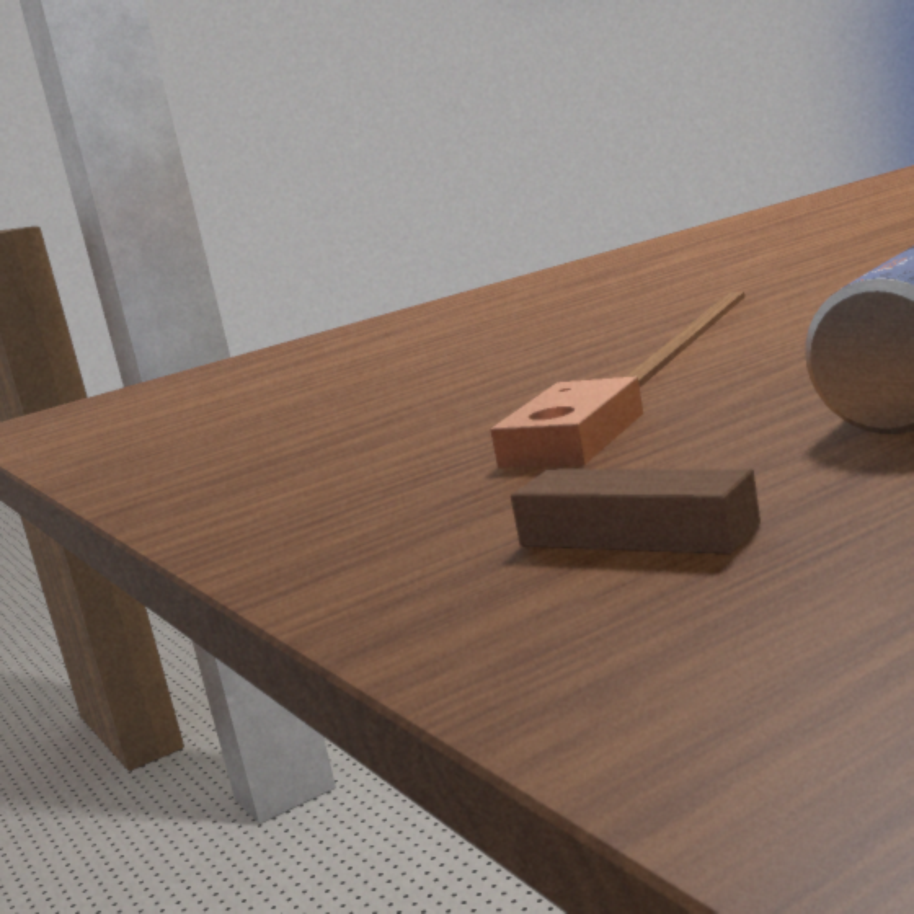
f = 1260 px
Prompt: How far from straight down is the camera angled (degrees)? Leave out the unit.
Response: 75

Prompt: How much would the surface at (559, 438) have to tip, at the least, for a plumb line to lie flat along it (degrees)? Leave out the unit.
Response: 0

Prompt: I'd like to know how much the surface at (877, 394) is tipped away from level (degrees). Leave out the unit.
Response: 90

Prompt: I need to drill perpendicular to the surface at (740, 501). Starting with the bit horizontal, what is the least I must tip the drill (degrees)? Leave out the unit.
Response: 0

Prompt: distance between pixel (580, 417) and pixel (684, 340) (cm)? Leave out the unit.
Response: 21

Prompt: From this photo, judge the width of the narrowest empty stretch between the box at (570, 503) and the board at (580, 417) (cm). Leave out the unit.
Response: 7

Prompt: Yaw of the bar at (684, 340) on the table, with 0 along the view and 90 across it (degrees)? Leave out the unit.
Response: 29

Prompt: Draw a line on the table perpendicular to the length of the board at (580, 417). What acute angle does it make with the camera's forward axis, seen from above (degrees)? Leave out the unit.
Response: 62

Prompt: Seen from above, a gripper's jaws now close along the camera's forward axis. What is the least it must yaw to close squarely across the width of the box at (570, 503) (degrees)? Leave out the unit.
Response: 33

